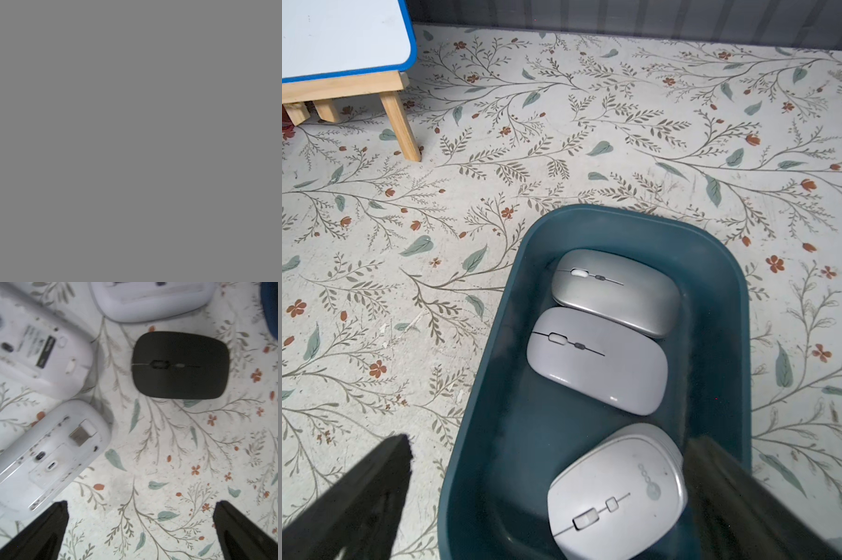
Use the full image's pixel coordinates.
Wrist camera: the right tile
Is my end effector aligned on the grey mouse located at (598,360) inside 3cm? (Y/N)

N

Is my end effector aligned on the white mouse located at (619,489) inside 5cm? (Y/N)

N

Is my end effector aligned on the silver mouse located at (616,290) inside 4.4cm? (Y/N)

N

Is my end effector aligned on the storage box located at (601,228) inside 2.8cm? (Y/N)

N

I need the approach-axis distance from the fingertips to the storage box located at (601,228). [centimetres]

19.7cm

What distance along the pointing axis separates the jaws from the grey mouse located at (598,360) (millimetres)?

123mm

